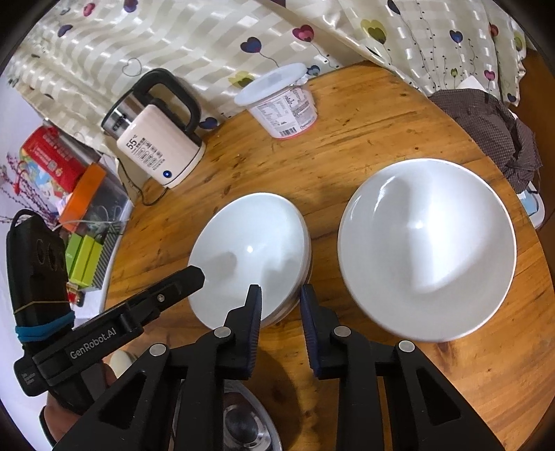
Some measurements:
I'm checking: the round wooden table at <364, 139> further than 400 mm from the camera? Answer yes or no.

no

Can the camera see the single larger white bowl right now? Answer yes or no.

yes

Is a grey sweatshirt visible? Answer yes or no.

no

